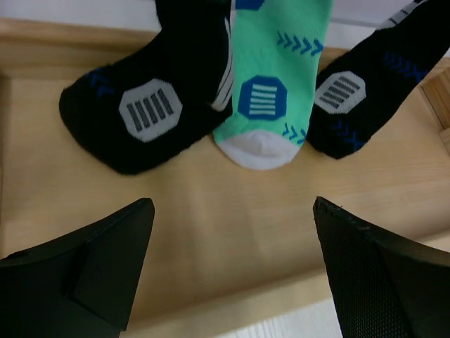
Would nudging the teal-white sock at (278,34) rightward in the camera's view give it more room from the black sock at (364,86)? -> no
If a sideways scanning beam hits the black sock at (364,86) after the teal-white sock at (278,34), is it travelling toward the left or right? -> right
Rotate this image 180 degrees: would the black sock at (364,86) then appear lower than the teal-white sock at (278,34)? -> no
